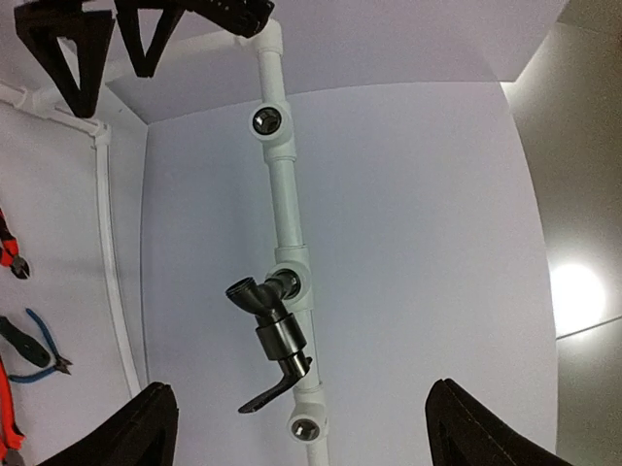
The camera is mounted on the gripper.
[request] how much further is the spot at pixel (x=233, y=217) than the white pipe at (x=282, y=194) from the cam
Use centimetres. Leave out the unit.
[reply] 37.2
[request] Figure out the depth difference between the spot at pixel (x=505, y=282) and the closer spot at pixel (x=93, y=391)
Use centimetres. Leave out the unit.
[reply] 17.6
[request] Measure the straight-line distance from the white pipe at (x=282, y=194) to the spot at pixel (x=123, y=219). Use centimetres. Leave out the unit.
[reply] 46.9
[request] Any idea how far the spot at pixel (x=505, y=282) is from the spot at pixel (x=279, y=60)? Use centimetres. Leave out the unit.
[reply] 61.6
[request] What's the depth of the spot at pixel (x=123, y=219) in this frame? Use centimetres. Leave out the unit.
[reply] 63.9
